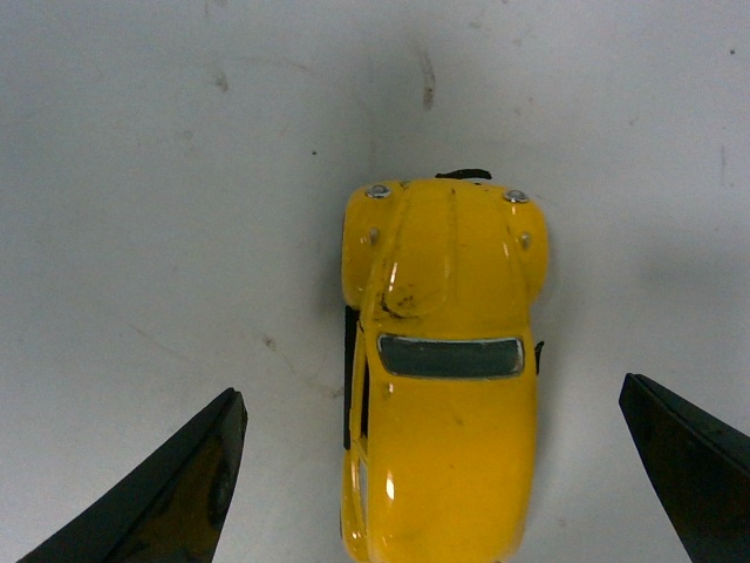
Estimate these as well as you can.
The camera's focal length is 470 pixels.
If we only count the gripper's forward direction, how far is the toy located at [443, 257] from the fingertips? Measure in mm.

The toy located at [443, 257] is 9 millimeters ahead.

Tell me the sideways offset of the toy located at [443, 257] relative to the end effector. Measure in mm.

Just about 6 millimeters right.

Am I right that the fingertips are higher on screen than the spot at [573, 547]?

Yes.

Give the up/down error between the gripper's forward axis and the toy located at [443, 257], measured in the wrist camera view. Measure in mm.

Just 28 millimeters up.

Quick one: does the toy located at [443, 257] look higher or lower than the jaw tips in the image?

The toy located at [443, 257] is higher in the image.

